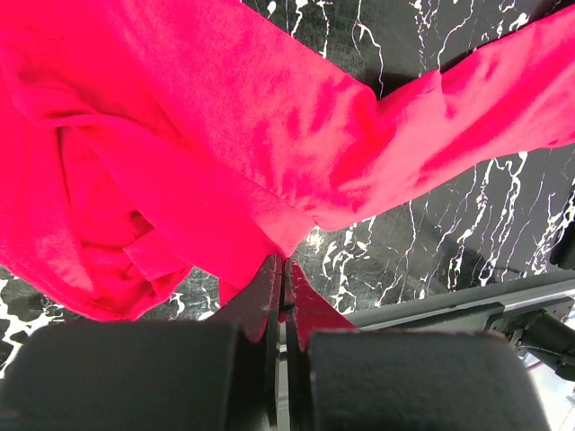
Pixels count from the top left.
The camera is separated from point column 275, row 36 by 22.1cm.
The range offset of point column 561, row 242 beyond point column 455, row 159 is 20.2cm.
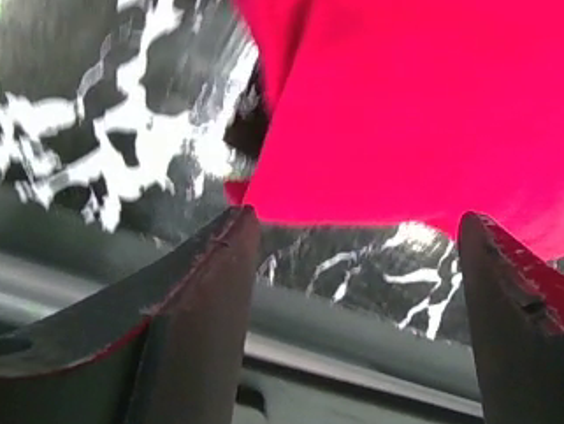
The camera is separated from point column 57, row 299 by 26.5cm.
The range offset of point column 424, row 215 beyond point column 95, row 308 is 11.8cm.
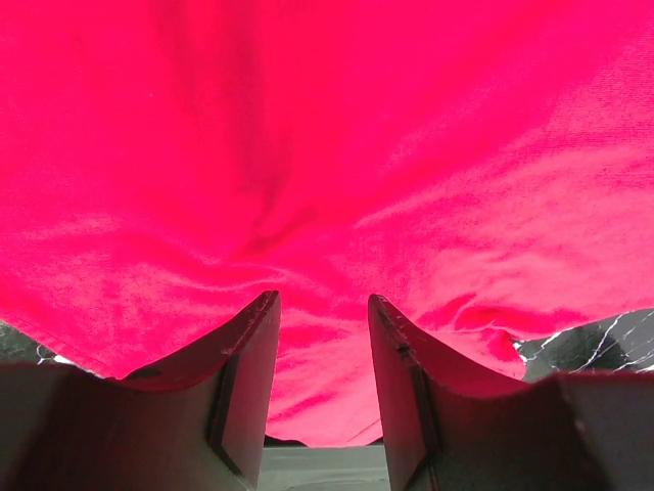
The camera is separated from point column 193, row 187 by 14.2cm.
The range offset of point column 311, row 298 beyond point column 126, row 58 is 7.9cm.
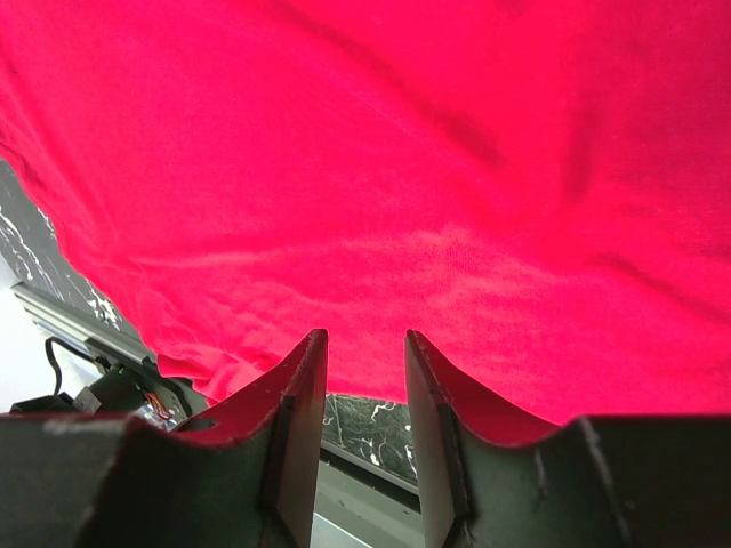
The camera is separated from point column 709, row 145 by 13.9cm.
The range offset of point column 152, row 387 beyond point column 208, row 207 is 26.5cm.
